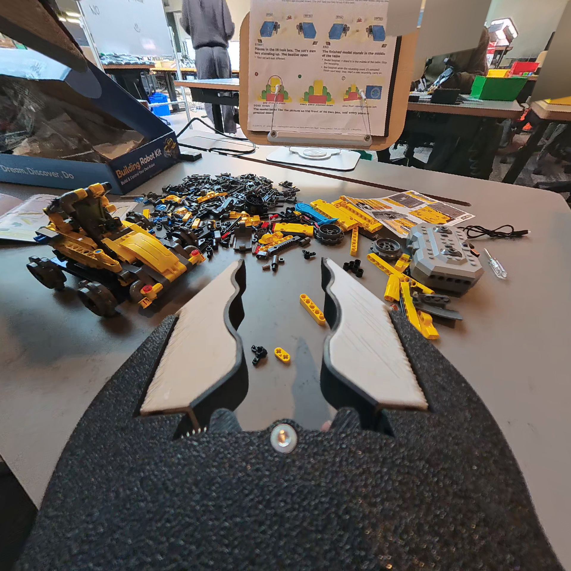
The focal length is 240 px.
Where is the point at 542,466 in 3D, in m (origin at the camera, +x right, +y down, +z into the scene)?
(0.162, 0.114, 0.151)

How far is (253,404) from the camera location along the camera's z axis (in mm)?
176

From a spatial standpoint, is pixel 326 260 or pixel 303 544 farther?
pixel 326 260

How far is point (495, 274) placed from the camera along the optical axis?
287 mm

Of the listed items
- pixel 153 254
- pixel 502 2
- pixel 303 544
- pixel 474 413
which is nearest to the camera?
pixel 303 544

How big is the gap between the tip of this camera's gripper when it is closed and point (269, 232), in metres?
0.205

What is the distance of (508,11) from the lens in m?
3.826

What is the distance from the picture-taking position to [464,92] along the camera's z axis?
171.3 centimetres

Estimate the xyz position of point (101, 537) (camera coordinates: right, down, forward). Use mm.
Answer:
(-30, 41, 39)

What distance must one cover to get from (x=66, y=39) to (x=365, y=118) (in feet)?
1.766

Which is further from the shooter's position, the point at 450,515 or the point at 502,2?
the point at 502,2

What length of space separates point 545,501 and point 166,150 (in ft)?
2.332

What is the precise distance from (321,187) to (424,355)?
46.7 cm

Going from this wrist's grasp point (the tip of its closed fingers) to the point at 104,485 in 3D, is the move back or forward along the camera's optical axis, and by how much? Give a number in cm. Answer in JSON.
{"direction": "back", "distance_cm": 10.5}

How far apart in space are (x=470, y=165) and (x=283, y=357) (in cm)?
178.3

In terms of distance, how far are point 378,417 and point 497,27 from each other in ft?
15.141

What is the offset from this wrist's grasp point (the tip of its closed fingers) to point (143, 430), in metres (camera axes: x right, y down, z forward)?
(-0.033, 0.048, -0.096)

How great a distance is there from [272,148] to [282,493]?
0.783 meters

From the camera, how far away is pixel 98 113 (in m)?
0.478

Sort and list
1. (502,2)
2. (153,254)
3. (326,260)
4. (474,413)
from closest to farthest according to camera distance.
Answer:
(474,413) → (326,260) → (153,254) → (502,2)

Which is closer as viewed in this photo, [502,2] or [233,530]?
[233,530]

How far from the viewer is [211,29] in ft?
7.640

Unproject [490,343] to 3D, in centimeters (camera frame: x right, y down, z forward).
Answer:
(18.6, 5.3, 21.7)

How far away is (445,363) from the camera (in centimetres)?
7.4

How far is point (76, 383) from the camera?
0.608 feet

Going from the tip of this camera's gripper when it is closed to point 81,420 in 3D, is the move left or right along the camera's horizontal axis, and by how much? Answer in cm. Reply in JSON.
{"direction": "left", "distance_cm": 4.9}

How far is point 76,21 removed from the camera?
11.943 ft
